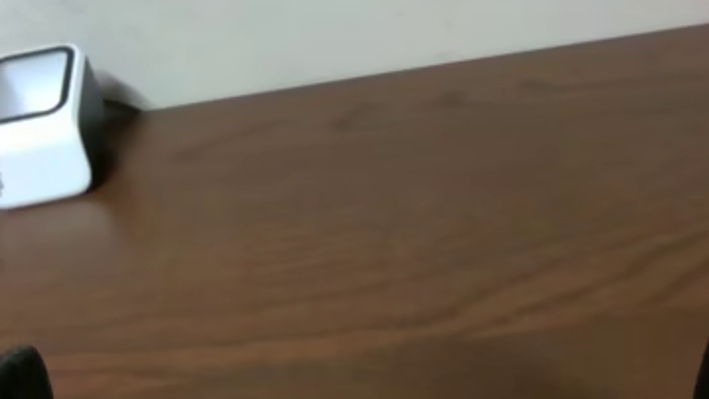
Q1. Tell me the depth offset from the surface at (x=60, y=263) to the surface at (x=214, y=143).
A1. 0.108 m.

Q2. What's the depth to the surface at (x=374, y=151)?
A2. 0.479 m.

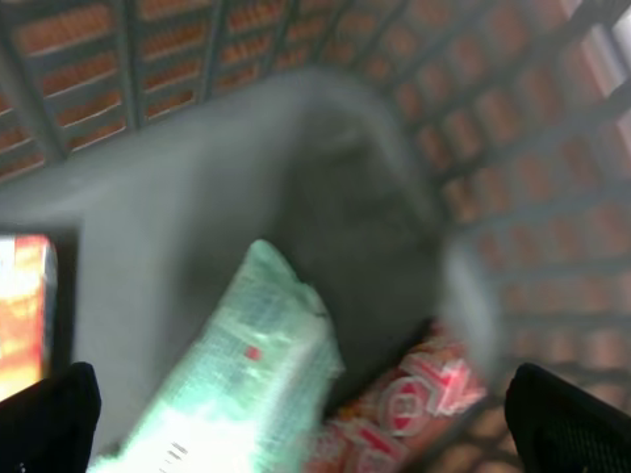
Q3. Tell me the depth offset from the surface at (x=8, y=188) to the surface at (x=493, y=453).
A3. 0.047 m.

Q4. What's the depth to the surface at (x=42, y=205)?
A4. 0.189 m.

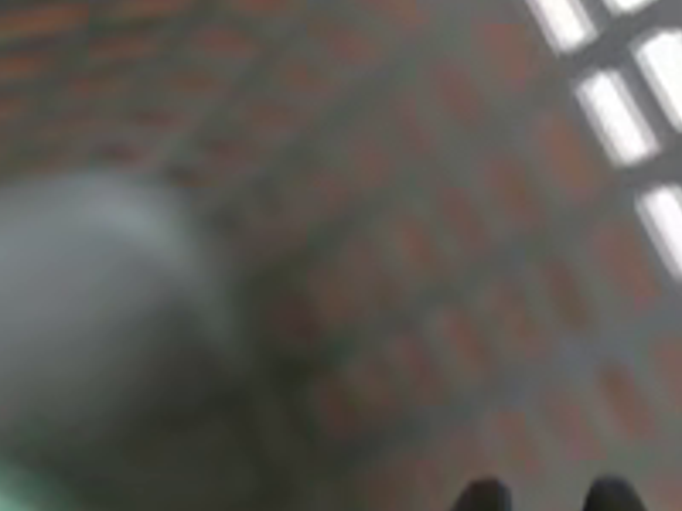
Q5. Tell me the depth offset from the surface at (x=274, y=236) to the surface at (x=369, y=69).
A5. -0.064 m.

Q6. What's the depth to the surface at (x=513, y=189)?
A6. 0.321 m.

